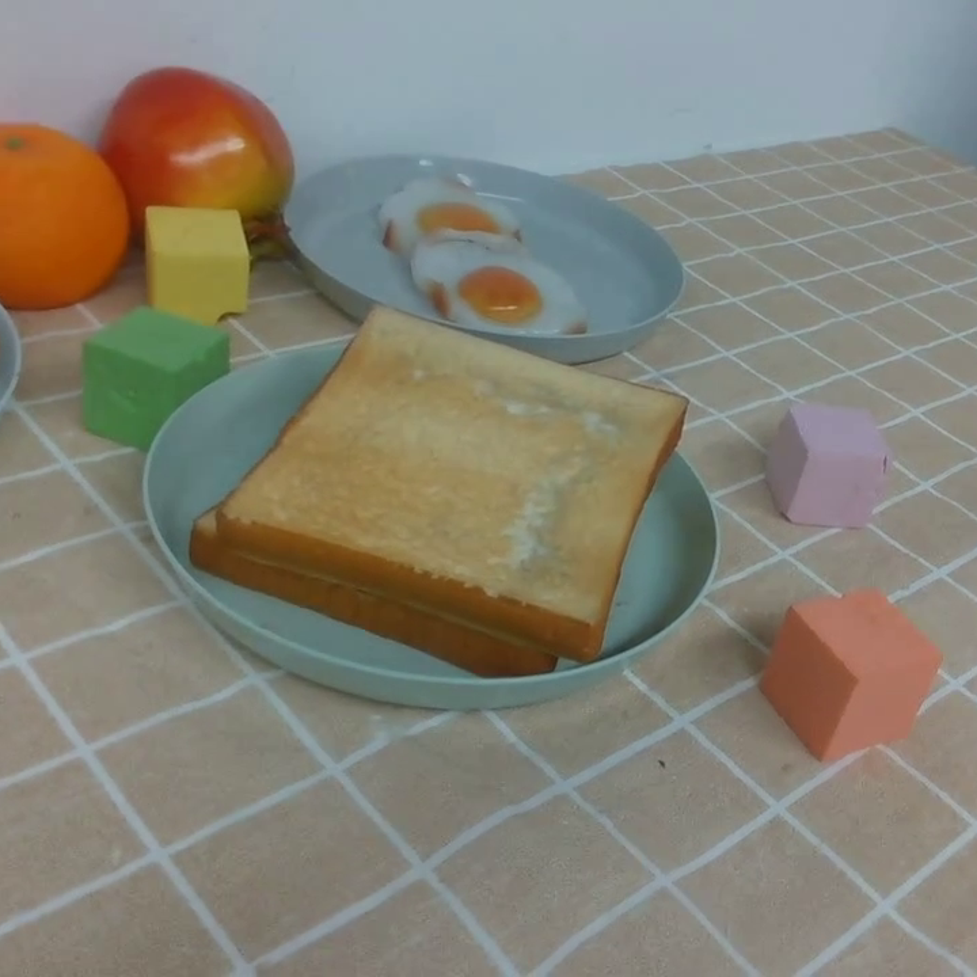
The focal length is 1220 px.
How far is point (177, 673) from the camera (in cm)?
33.7
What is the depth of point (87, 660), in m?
0.33
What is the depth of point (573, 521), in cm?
36.2
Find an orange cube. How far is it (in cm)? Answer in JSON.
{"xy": [848, 671], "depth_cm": 34.6}
